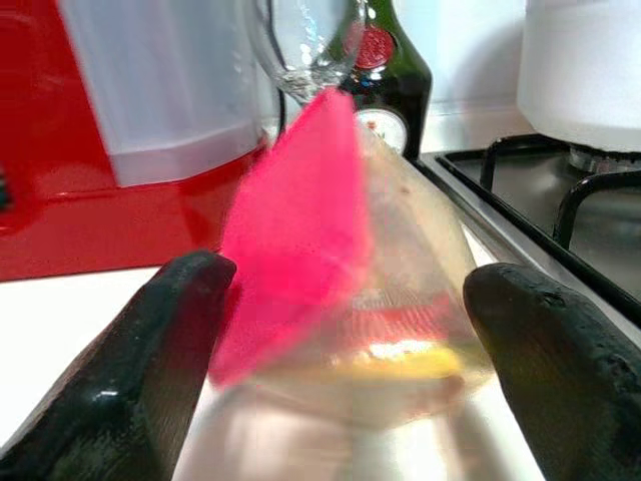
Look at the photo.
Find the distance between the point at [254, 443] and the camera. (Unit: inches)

4.8

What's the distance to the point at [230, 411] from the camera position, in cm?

13.3

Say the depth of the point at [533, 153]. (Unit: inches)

13.3

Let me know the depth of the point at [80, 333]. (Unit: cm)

18.6

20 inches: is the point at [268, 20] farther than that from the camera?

no

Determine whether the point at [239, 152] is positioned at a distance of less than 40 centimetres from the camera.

yes

